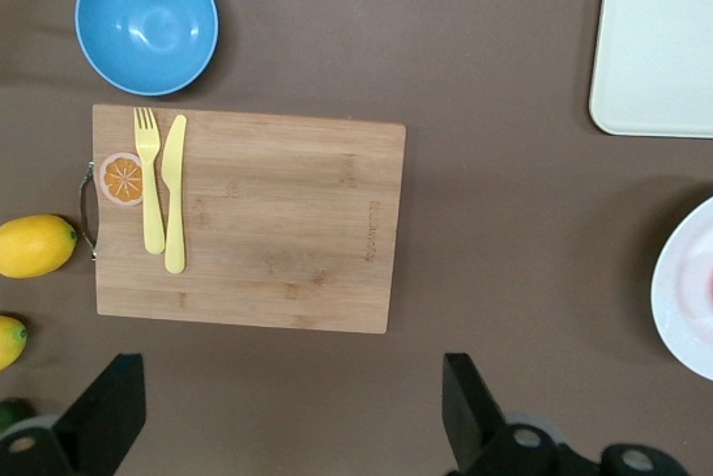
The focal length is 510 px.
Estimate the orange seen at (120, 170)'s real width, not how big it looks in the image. 45 millimeters
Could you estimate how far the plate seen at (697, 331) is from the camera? 580 millimeters
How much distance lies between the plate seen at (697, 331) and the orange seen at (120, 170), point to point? 675 millimeters
